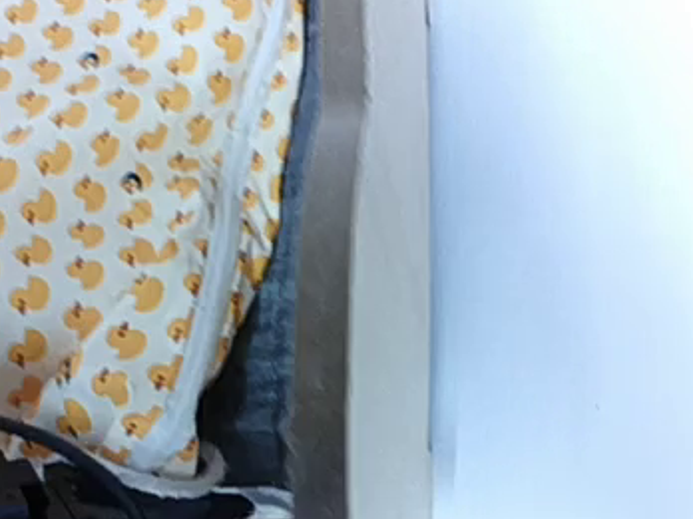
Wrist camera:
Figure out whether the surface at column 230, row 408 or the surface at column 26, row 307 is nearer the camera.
the surface at column 26, row 307
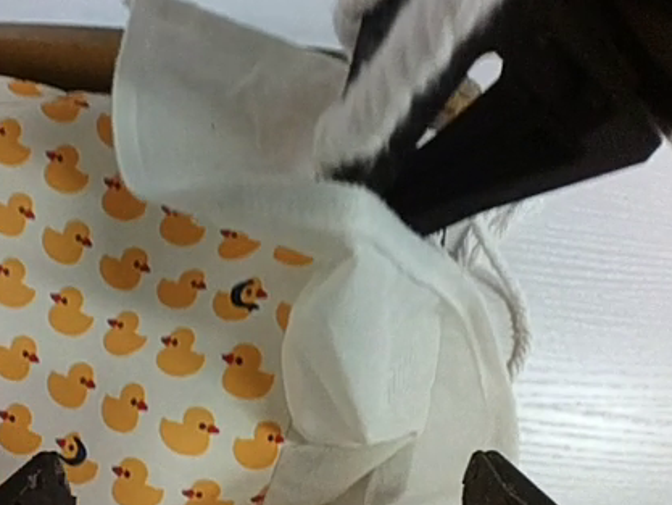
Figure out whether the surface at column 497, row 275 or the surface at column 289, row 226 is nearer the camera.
the surface at column 289, row 226
